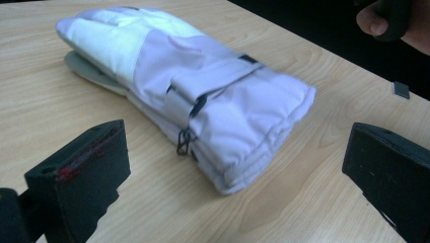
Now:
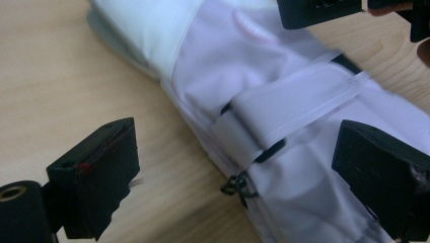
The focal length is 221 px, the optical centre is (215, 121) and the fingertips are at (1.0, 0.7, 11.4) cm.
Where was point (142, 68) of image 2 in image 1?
[111, 88]
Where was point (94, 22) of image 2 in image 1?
[72, 60]
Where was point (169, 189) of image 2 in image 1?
[141, 166]
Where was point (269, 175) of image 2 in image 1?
[201, 122]
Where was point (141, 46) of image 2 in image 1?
[110, 65]
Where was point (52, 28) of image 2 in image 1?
[35, 71]
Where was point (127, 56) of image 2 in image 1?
[99, 81]
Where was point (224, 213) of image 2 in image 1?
[185, 176]
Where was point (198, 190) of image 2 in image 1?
[163, 164]
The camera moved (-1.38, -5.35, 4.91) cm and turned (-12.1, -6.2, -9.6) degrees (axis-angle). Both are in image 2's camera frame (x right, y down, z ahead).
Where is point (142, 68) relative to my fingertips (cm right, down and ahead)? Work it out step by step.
Same point in image 1: (111, 88)
Lens distortion: small
Without the rotation = (111, 88) rotated by (12.1, 6.2, 9.6) degrees = (144, 25)
Disparity in y = 25 - 68 = -43 px
Pixels from centre = 25 - 121 = -96 px
Depth = (focal length × move down - pixels from centre × move ahead) / disparity = (221 × (-5.35) - (-96) × 4.91) / (-43) = (-1182.35 - (-471.36)) / (-43) = -710.99 / (-43) = 16.5 cm
Right of the camera = (x - centre x) × depth / focal length = (142 - 215) × 16.5 / 221 = -5.5 cm
Down from the camera = (y - centre y) × depth / focal length = (68 - 121) × 16.5 / 221 = -4.0 cm
Offset = (right, down, depth) - fingertips = (-5.5, -4.0, 16.5) - (1.0, 0.7, 11.4) = (-6.5, -4.7, 5.1) cm
Between the fingers? no
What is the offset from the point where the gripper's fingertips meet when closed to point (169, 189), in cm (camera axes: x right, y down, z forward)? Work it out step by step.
Same point in image 1: (141, 166)
Lens distortion: small
Without the rotation = (141, 166) rotated by (12.1, 6.2, 9.6) degrees = (165, 108)
Disparity in y = 108 - 189 = -81 px
Pixels from centre = 108 - 121 = -13 px
Depth = (focal length × move down - pixels from centre × move ahead) / disparity = (221 × (-5.35) - (-13) × 4.91) / (-81) = (-1182.35 - (-63.83)) / (-81) = -1118.52 / (-81) = 13.8 cm
Right of the camera = (x - centre x) × depth / focal length = (169 - 215) × 13.8 / 221 = -2.9 cm
Down from the camera = (y - centre y) × depth / focal length = (189 - 121) × 13.8 / 221 = 4.2 cm
Offset = (right, down, depth) - fingertips = (-2.9, 4.2, 13.8) - (1.0, 0.7, 11.4) = (-3.9, 3.5, 2.4) cm
Between the fingers? no
